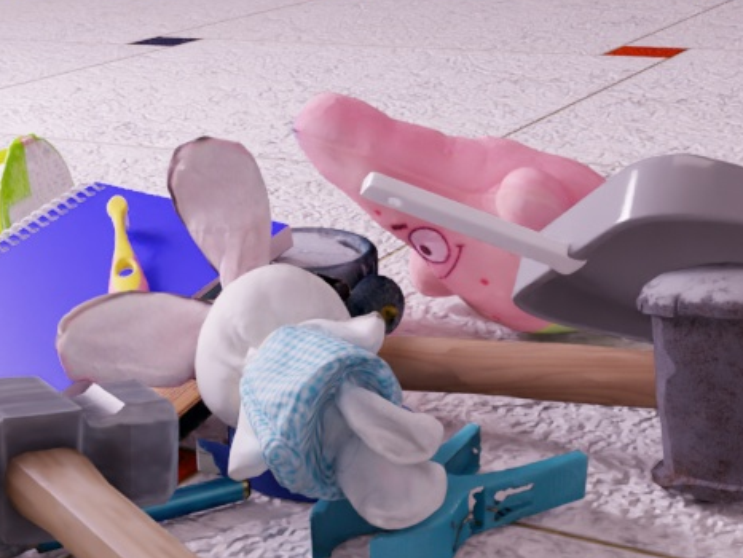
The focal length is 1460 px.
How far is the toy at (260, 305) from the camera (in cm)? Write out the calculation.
Opposite edges: (98, 297), (429, 518)
Actual size ≈ 16.8 cm
Size in pixels = √((429 - 98)² + (518 - 297)²) = 398 px
Distance = focal length × actual size / size in pixels = 1460 × 16.8 / 398 = 61.6 cm
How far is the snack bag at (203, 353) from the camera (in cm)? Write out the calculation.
Opposite edges: (64, 368), (348, 314)
Actual size ≈ 14.2 cm
Size in pixels = √((348 - 64)² + (368 - 314)²) = 289 px
Distance = focal length × actual size / size in pixels = 1460 × 14.2 / 289 = 71.7 cm
